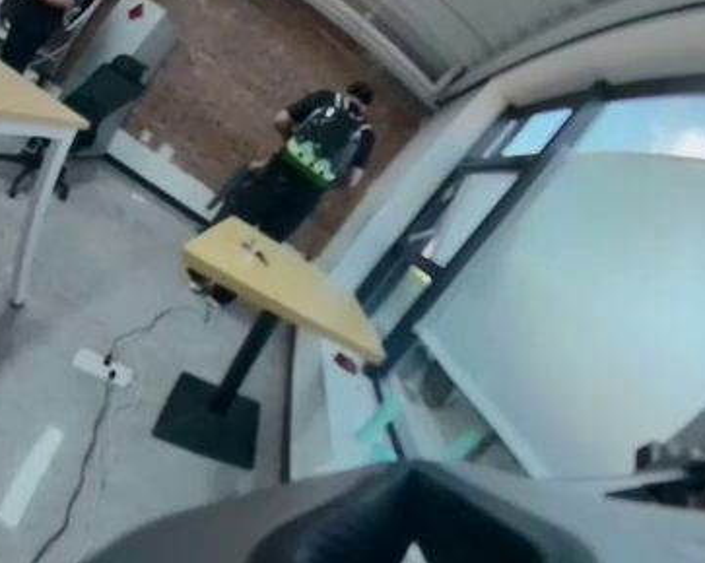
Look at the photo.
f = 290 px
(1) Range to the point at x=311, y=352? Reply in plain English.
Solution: The camera is 156.9 centimeters from the point at x=311, y=352.
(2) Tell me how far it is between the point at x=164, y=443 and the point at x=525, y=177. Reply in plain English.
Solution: The distance is about 198.4 centimeters.
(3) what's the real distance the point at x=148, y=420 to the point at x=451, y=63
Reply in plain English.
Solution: That's roughly 372.2 centimeters.
